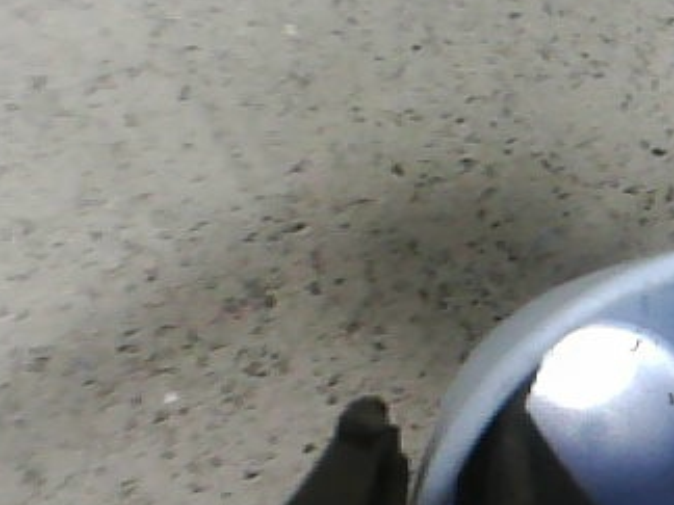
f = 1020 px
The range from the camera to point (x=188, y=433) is 0.233 m.
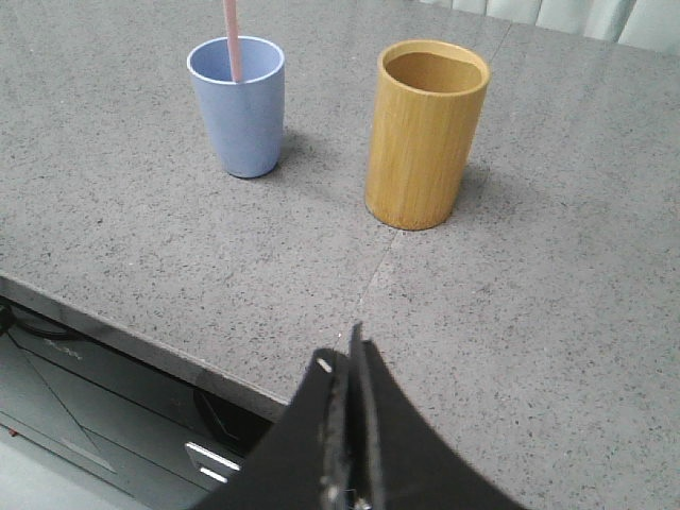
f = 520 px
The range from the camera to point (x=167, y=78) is 0.608 m.
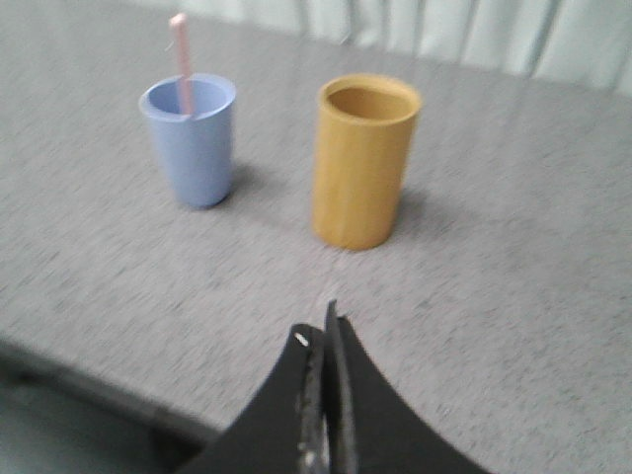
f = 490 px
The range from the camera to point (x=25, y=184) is 0.506 m.
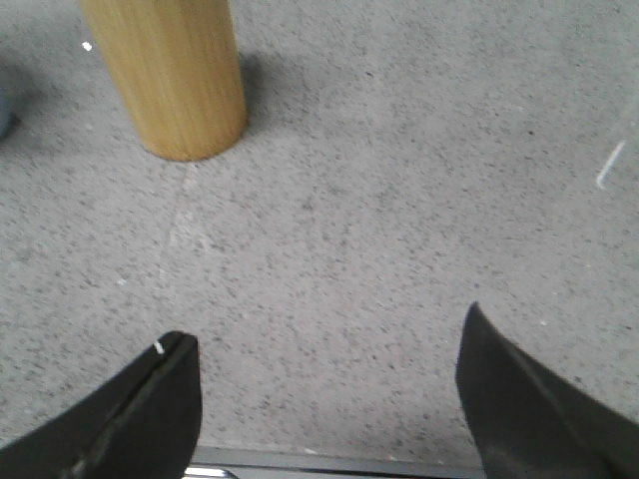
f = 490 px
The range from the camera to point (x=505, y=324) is 0.271 m.
